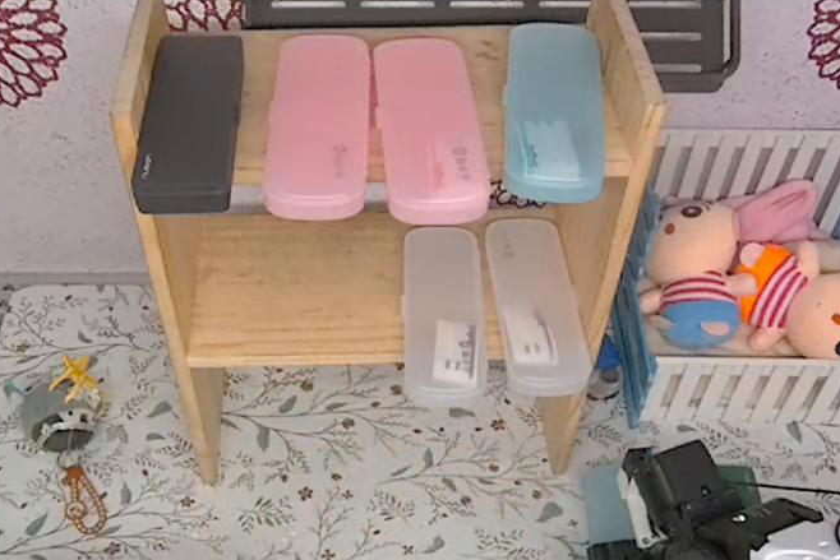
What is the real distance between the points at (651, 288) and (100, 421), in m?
0.657
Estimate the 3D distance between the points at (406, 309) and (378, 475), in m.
0.236
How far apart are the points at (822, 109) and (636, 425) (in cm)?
43.2
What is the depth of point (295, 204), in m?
0.684
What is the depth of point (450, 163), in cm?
69.0
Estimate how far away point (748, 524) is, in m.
0.683
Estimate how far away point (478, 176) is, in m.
0.680
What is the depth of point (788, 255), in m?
1.067
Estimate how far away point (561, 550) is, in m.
0.994
